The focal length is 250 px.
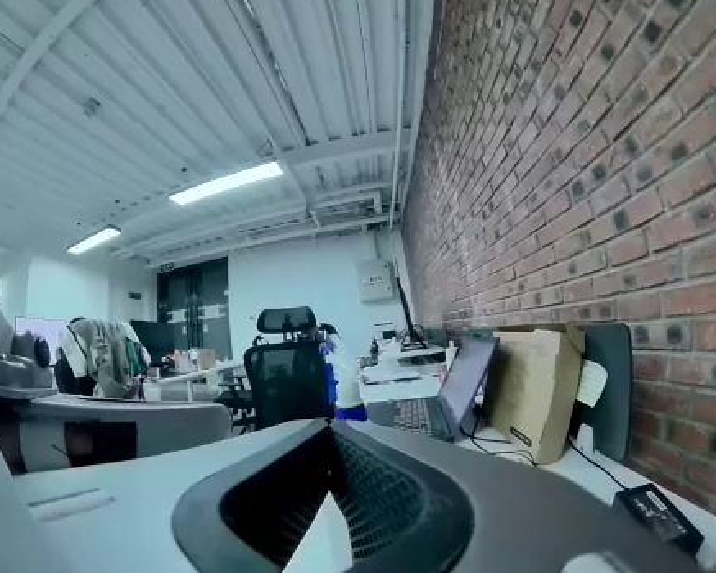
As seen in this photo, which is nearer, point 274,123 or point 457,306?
point 457,306

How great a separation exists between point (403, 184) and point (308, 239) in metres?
1.519

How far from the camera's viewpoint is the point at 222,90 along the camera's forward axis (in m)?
1.328

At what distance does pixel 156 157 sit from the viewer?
1677 mm

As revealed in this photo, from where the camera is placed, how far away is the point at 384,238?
3.337m

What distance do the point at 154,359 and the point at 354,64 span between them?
3.063 meters

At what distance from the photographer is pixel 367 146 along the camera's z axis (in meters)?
2.047

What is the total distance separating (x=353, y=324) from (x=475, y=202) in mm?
2398

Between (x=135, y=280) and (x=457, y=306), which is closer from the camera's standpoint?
(x=457, y=306)

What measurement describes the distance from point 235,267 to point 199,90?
2486 mm

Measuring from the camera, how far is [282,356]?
1218 millimetres

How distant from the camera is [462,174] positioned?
110.8 centimetres

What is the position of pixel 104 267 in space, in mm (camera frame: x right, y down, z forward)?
(-3715, -287, 2571)

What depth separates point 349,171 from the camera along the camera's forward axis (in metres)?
2.554

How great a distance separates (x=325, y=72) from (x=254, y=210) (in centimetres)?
171.7

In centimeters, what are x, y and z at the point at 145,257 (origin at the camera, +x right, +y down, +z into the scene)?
(-347.0, -48.2, 320.3)

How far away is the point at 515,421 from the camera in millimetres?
451

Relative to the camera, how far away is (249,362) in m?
1.185

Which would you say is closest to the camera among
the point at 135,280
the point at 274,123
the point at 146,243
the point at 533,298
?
the point at 533,298

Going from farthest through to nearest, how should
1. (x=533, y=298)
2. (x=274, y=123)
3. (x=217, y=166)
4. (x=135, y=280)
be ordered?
(x=135, y=280) > (x=217, y=166) > (x=274, y=123) > (x=533, y=298)

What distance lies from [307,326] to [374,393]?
522 mm

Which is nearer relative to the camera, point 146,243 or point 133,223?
point 133,223

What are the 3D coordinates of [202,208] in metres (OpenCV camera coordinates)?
(-1.874, -0.959, 2.590)
